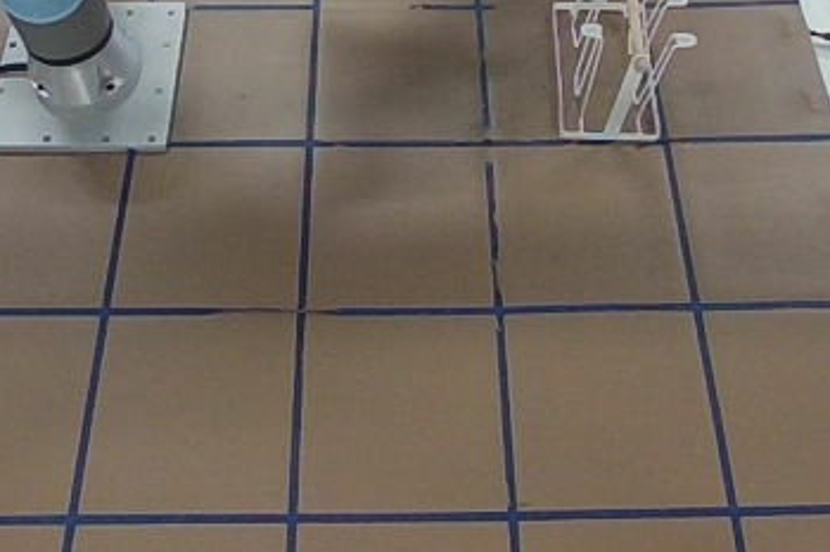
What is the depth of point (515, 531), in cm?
93.5
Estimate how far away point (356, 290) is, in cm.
107.9
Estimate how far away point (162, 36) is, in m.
1.26
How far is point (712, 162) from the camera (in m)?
1.16
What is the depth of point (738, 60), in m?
1.24
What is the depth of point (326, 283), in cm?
108.3
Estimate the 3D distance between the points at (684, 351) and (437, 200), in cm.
35.2
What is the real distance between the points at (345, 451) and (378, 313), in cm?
16.6
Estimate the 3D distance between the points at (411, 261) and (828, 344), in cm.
50.3
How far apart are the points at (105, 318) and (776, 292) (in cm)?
81.6
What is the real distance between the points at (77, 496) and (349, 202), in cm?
46.6
